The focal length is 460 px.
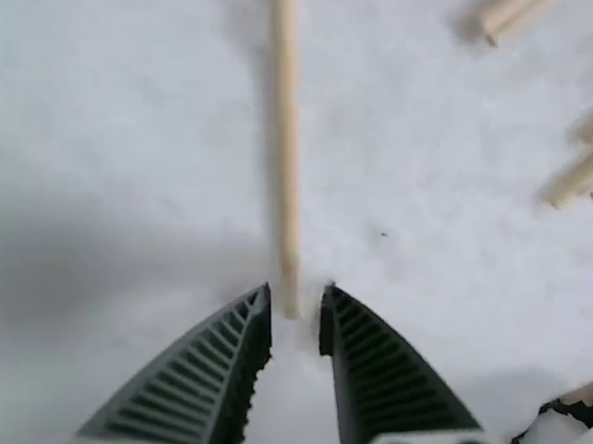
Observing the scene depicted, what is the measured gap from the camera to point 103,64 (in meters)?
0.10

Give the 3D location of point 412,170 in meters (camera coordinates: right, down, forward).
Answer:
(0.034, -0.015, 0.138)

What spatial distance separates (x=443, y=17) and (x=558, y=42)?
0.116 feet

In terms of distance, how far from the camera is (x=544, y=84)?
13.1 centimetres

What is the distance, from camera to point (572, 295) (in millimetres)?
184

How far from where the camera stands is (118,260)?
135mm

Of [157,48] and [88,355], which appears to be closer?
[157,48]

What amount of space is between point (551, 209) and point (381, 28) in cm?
8.9

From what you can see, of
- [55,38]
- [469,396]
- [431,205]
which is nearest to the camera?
[55,38]

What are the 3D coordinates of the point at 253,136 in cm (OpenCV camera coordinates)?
(-1.1, -2.3, 12.2)

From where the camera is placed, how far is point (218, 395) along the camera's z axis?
3.65 inches

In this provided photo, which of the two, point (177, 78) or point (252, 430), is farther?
point (252, 430)

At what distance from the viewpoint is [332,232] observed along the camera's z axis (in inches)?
5.69

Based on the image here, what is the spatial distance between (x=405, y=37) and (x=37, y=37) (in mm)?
85

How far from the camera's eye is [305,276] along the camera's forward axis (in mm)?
153

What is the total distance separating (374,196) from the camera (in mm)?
140

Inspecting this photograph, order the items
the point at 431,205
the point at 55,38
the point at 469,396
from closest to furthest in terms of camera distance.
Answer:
the point at 55,38, the point at 431,205, the point at 469,396

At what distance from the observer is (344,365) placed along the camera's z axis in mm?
102

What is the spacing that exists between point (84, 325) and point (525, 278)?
155mm

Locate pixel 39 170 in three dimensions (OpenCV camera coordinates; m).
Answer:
(-0.063, -0.013, 0.114)

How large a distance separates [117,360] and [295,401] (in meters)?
0.07

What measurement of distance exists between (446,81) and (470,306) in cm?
9.1

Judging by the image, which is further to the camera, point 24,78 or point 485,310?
point 485,310
